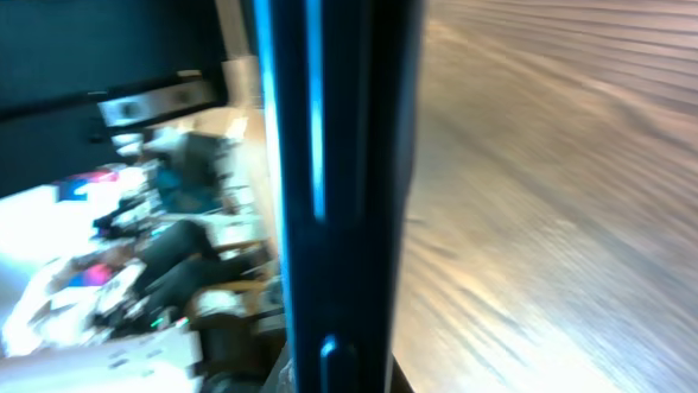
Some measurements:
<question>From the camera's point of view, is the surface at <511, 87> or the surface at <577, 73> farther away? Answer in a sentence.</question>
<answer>The farther one is the surface at <511, 87>.</answer>
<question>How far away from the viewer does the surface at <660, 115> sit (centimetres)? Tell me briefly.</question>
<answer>21.3 centimetres or so.</answer>
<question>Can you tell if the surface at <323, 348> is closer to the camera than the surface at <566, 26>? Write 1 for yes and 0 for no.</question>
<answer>1</answer>
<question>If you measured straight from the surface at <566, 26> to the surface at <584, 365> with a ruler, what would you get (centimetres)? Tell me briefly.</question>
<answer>Straight line: 22.3 centimetres.</answer>
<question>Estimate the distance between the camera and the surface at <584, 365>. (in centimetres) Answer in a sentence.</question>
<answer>It's roughly 23.8 centimetres from the lens.</answer>
